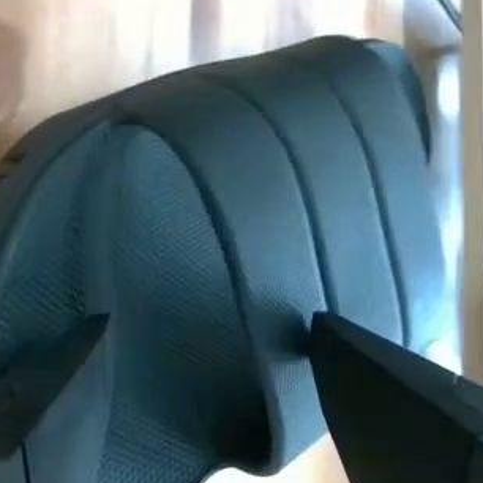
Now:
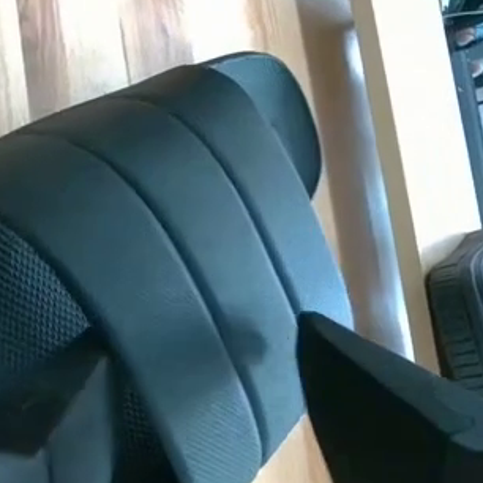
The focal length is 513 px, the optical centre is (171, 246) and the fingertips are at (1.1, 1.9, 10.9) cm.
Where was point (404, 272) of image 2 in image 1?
[471, 290]
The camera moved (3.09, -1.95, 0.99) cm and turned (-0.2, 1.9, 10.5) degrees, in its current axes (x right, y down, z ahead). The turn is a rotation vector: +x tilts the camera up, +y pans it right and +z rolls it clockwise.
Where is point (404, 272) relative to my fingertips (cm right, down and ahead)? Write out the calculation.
Match in image 1: (471, 290)
Lens distortion: small
Without the rotation = (471, 290) rotated by (0.2, -1.9, -10.5) degrees = (451, 235)
Disparity in x = 451 − 404 = 47 px
Pixels from centre = 451 − 171 = 280 px
Depth = (focal length × move right − pixels from centre × move ahead) ÷ disparity = (513 × 3.09 − 280 × 0.99) ÷ 47 = (1585.17 − 277.2) ÷ 47 = 1307.97 ÷ 47 = 27.8 cm
Right of the camera = (x − centre x) × depth ÷ focal length = (404 − 171) × 27.8 ÷ 513 = 12.6 cm
Down from the camera = (y − centre y) × depth ÷ focal length = (272 − 246) × 27.8 ÷ 513 = 1.4 cm
From the fingertips = (right, down, depth) − fingertips = (12.6, 1.4, 27.8) − (1.1, 1.9, 10.9) = (11.5, -0.5, 16.9) cm
Between the fingers? no
